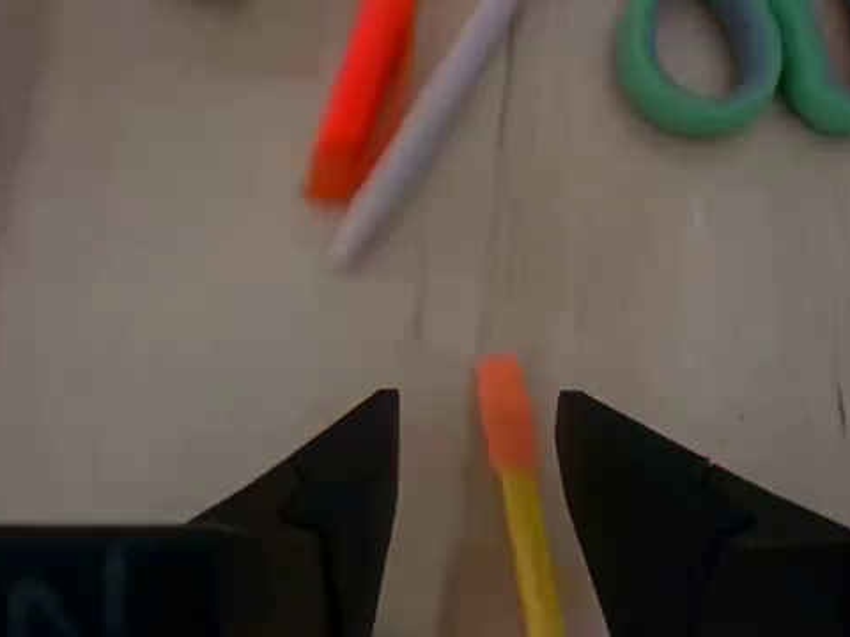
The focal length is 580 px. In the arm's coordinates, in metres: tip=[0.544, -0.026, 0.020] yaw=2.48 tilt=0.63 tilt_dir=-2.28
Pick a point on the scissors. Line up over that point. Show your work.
Scissors: pixel (760, 71)
Where the gripper would land: (479, 432)
Offset right in the image ≈ 0.073 m
Offset up in the image ≈ 0.091 m
Image right, in the arm's axes = (cos(yaw), sin(yaw)) = (cos(2.48), sin(2.48)) = (-0.789, 0.614)
Image up, in the arm's axes = (-sin(yaw), cos(yaw)) = (-0.614, -0.789)
Move = offset right · image right + offset up · image up = 0.073 · (-0.789, 0.614) + 0.091 · (-0.614, -0.789) = (-0.113, -0.027) m
Target = tip + move = (0.544, -0.026) + (-0.113, -0.027) = (0.431, -0.053) m
Length of the move = √((-0.113)² + (-0.027)²) = 0.116 m
Already lined up (within 0.02 m)? 0.116 ≥ 0.02, so no
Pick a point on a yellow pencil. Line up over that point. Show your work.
Yellow pencil: pixel (517, 496)
Where the gripper would land: (479, 432)
Offset right in the image ≈ 0.008 m
Offset up in the image ≈ -0.013 m
Image right, in the arm's axes = (cos(yaw), sin(yaw)) = (cos(2.48), sin(2.48)) = (-0.789, 0.614)
Image up, in the arm's axes = (-sin(yaw), cos(yaw)) = (-0.614, -0.789)
Move = offset right · image right + offset up · image up = 0.008 · (-0.789, 0.614) + (-0.013) · (-0.614, -0.789) = (0.002, 0.015) m
Target = tip + move = (0.544, -0.026) + (0.002, 0.015) = (0.546, -0.011) m
Length of the move = √(0.002² + 0.015²) = 0.015 m
Already lined up (within 0.02 m)? 0.015 < 0.02, so yes
